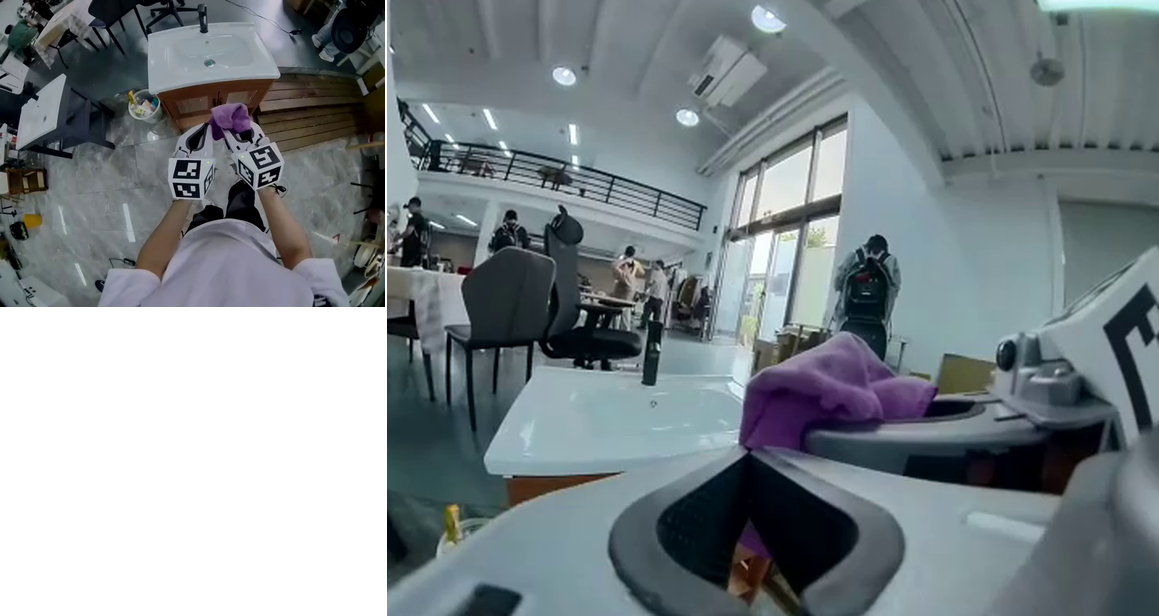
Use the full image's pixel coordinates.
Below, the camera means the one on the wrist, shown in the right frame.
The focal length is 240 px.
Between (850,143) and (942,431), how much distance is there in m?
3.95

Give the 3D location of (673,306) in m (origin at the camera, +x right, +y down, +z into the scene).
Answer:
(-2.190, -0.057, 5.075)

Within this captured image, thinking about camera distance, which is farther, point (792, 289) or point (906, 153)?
point (792, 289)

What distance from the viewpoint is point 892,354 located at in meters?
2.09

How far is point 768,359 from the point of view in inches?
97.87

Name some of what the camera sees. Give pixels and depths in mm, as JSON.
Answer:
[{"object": "cloth", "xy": [832, 388], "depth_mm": 102}]

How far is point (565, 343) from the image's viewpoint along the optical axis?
0.97 meters

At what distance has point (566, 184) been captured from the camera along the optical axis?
389.2 centimetres

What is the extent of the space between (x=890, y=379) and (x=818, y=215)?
3.98m

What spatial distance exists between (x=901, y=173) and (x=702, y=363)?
144.16 inches

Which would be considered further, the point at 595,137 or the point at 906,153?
the point at 595,137

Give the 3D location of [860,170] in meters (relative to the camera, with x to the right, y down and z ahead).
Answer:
(1.135, -1.765, 2.903)

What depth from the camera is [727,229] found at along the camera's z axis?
5.32 m

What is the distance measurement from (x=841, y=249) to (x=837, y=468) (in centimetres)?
307.4

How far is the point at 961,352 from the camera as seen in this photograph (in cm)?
184.4

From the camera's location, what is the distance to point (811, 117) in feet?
12.50

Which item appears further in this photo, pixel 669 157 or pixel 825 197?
pixel 669 157

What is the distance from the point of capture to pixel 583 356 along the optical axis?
1023 millimetres
